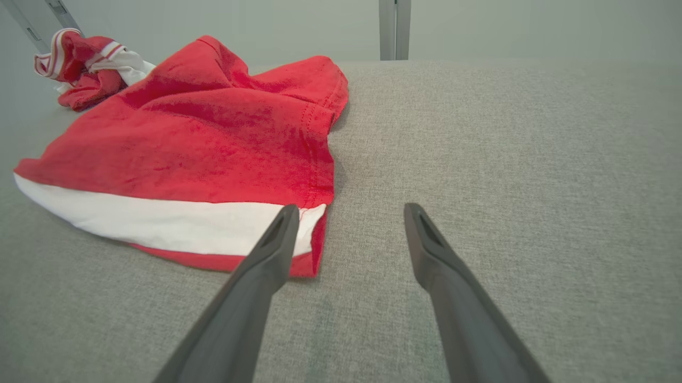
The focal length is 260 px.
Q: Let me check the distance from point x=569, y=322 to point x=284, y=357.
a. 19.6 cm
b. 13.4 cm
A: b.
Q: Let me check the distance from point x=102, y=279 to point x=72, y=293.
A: 1.9 cm
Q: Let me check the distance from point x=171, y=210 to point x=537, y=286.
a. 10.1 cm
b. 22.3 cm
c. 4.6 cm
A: b.
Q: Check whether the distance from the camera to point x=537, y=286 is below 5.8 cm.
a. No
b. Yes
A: a.
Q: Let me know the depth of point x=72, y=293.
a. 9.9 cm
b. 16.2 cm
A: b.
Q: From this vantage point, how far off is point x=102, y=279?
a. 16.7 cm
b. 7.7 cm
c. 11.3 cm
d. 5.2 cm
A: a.
